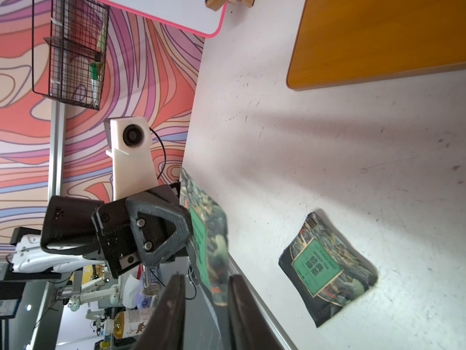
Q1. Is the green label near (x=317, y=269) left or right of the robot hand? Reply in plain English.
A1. Measured against the claw, the green label near (x=317, y=269) lies right.

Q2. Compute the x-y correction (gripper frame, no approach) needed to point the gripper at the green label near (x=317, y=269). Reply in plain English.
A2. In the gripper's frame, pointing the fingers straight at the green label near (x=317, y=269) calls for a shift of 11.5 cm right and 9.1 cm down.

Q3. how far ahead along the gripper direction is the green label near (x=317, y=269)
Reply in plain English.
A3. Depth-wise, along the approach, the green label near (x=317, y=269) lies in front of the fingers by 8.5 cm.

